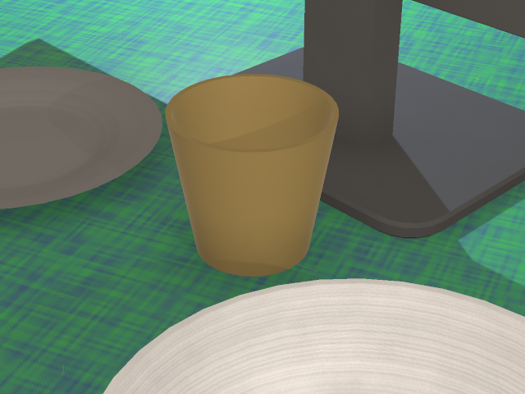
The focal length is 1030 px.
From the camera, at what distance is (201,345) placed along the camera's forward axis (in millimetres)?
397

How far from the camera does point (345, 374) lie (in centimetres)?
42.1

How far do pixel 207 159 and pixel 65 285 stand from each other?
105 millimetres

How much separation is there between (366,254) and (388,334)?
139 mm

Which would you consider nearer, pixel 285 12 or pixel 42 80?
pixel 42 80

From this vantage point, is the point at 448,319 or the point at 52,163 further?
the point at 52,163

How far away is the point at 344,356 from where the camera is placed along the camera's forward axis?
16.56 inches

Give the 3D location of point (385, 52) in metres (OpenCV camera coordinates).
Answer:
(0.073, -0.085, 0.611)

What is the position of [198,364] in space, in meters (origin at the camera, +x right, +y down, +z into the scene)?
(-0.025, 0.064, 0.398)

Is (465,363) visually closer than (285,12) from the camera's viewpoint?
Yes

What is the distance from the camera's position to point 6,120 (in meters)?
0.679

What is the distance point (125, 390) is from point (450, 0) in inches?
12.50

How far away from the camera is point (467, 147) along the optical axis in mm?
636

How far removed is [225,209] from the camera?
1.674ft

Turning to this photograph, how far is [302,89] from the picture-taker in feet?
1.800

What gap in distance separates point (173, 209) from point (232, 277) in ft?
0.244

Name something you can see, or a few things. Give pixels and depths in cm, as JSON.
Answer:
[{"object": "cup", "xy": [252, 188], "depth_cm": 49.8}]

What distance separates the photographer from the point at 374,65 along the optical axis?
1.995 feet
